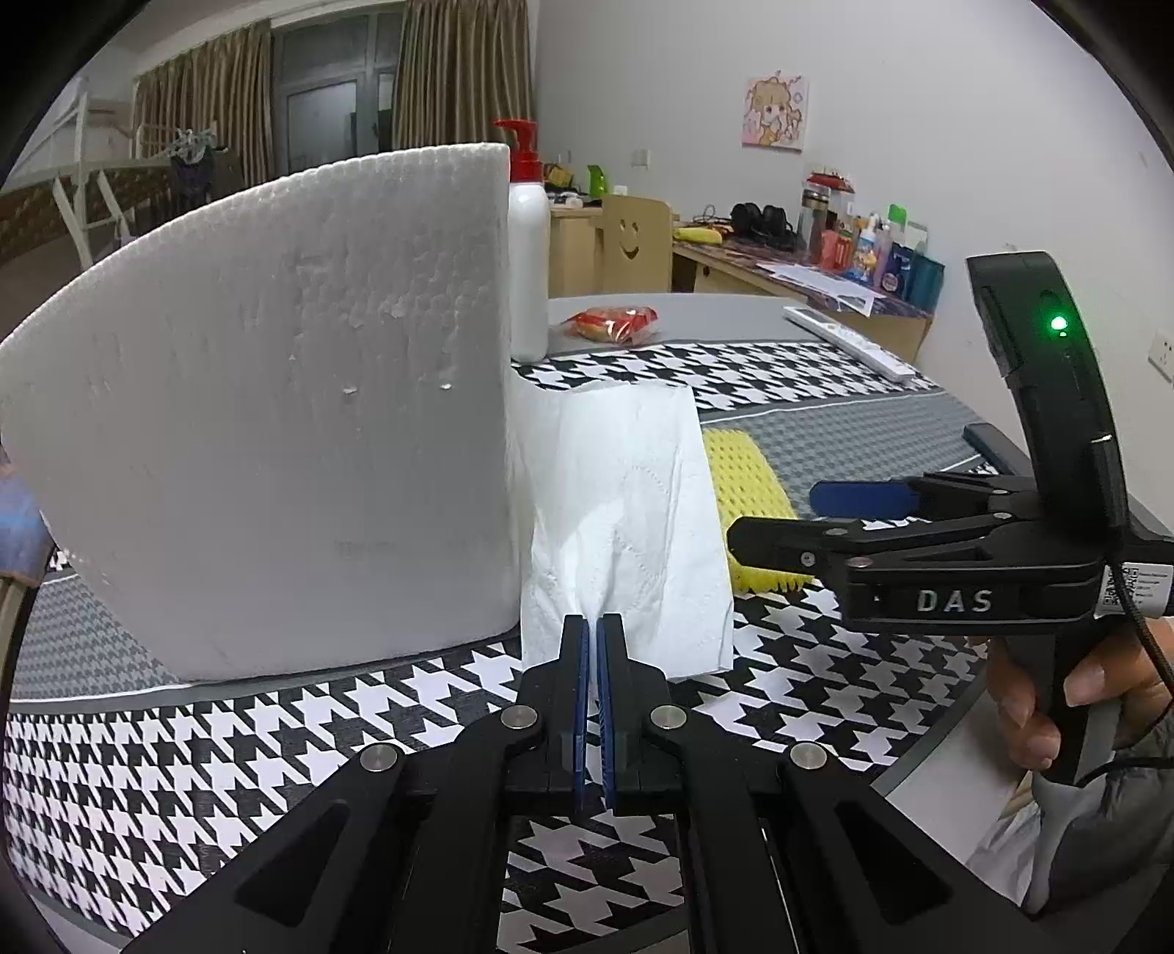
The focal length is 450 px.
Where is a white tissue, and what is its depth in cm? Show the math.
Position in the image: (613, 485)
Opposite edges: (519, 532), (719, 521)
Size in pixels = sqrt((719 - 519)^2 + (532 - 521)^2) = 200 px
Real size ≈ 6.5 cm
Distance = focal length * real size / size in pixels = 450 * 6.5 / 200 = 14.6 cm
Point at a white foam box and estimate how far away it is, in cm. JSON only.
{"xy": [254, 419], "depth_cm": 7.9}
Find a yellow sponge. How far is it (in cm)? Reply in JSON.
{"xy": [748, 488], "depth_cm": 22.2}
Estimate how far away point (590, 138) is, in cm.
201.3
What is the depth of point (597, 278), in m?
1.308
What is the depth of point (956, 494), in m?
0.143
